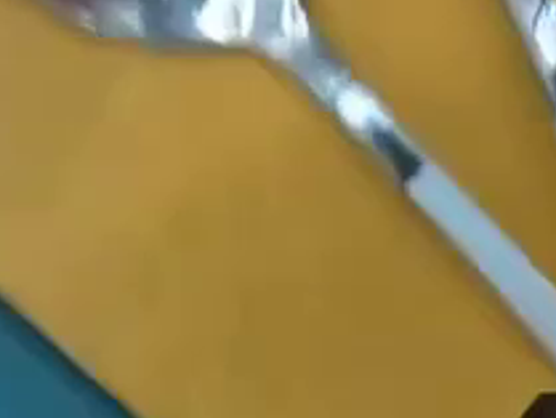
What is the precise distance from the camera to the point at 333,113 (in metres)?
0.13

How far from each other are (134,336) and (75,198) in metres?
0.02

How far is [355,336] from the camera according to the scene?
0.13 meters

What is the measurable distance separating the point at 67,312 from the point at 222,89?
1.55 inches

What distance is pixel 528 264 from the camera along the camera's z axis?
121mm

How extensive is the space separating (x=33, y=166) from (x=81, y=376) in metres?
0.03

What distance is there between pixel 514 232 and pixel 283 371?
0.04 m

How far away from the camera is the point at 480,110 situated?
0.13m

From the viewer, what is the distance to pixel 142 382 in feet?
0.43

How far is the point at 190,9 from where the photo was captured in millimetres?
132

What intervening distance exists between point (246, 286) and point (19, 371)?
0.117ft

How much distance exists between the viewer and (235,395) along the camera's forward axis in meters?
0.13

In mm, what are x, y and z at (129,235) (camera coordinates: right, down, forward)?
(-21, 4, 134)

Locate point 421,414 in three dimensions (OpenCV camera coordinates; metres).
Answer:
(0.021, 0.030, 0.123)

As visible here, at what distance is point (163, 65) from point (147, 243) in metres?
0.03

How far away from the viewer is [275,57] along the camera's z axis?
13.1cm

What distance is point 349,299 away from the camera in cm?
12.7

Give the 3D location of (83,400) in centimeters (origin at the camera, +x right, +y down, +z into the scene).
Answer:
(-2.8, 2.9, 13.6)
